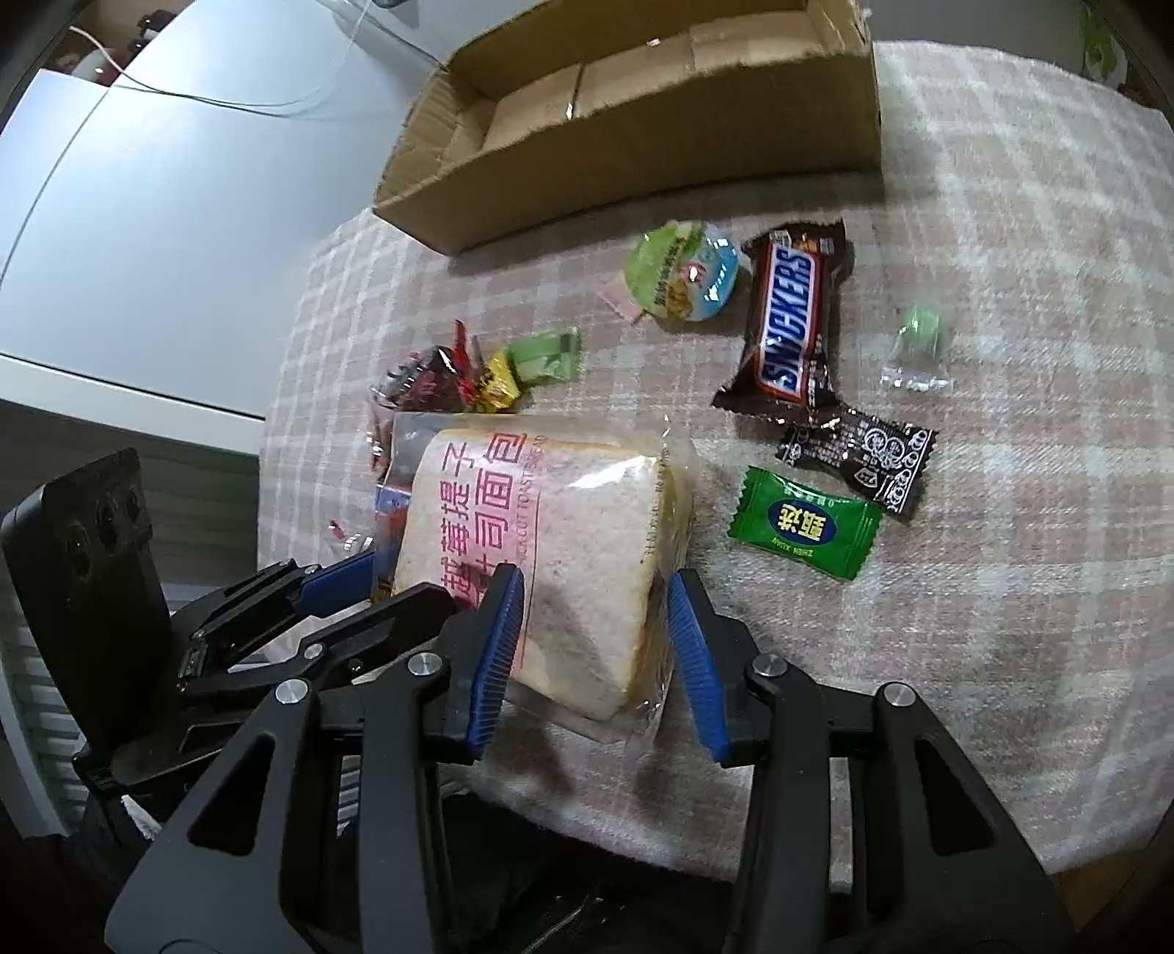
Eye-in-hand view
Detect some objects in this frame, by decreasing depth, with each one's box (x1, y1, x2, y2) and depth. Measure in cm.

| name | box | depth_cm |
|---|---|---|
| yellow candy | [477, 349, 521, 413] | 20.2 |
| green candy | [508, 327, 581, 387] | 19.8 |
| green candy | [728, 467, 880, 580] | 12.5 |
| green candy | [902, 305, 941, 356] | 12.2 |
| black candy wrapper | [776, 404, 936, 518] | 11.7 |

